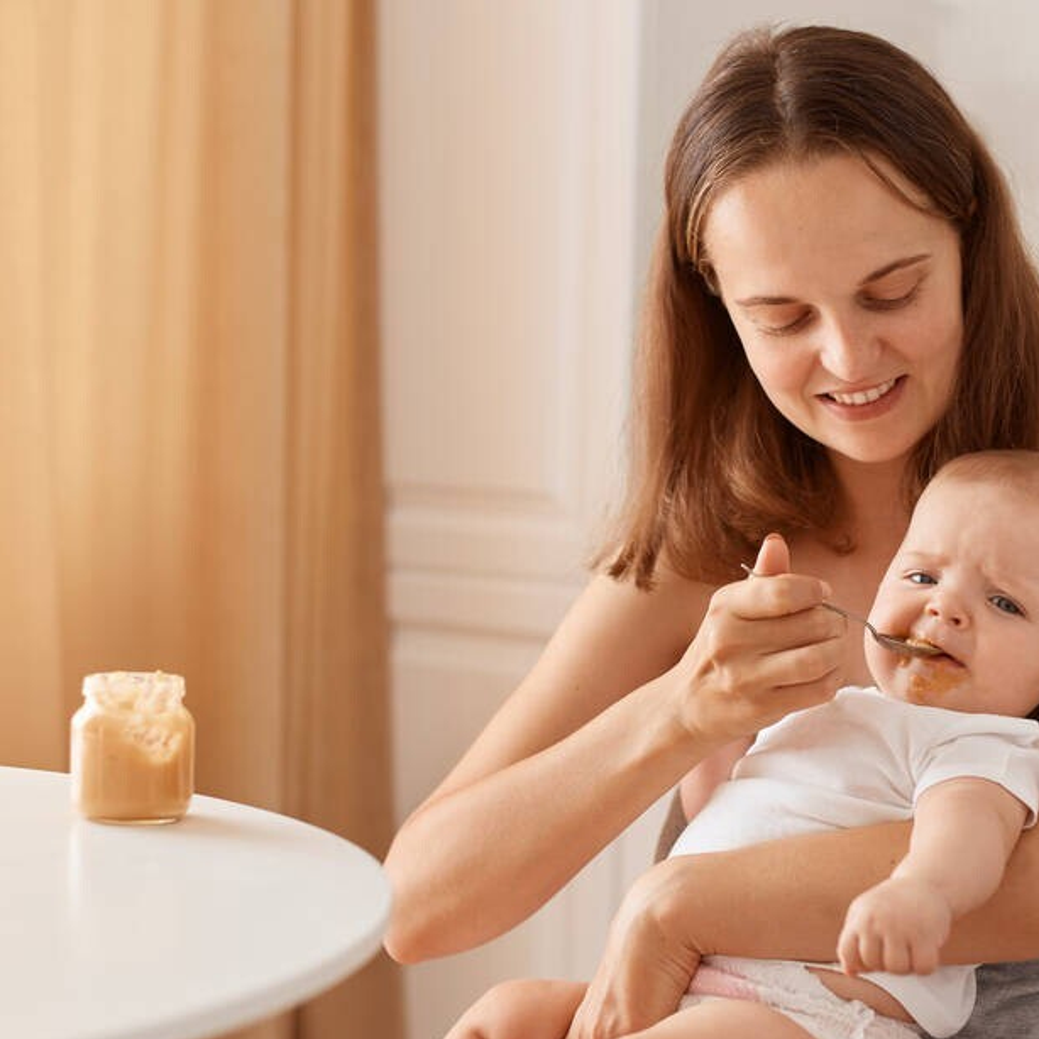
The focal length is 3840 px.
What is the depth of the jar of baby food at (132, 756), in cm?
186.2
